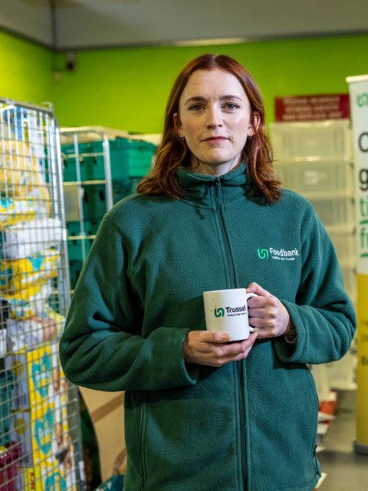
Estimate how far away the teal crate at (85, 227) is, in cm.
464.1
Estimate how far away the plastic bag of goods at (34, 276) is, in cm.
305.3
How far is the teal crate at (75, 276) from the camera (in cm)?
472.7
